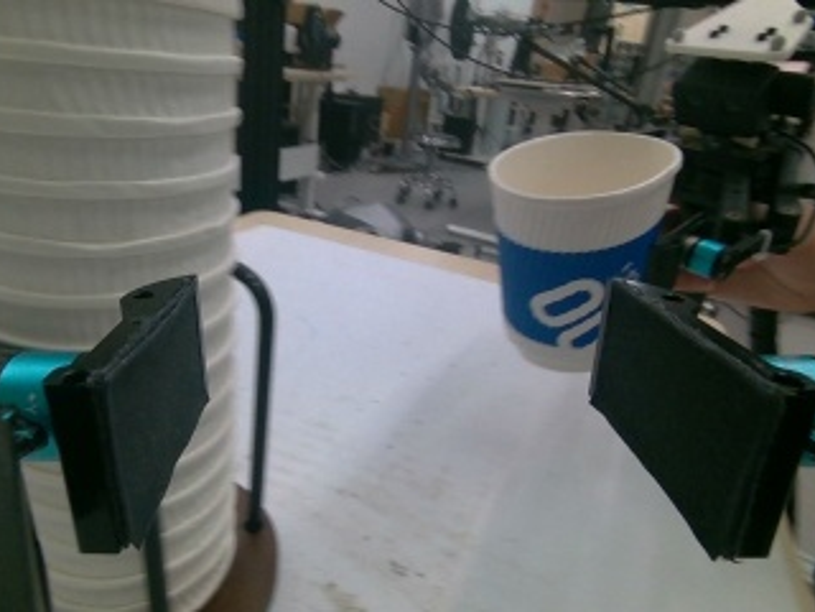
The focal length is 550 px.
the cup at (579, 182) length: 4.1 inches
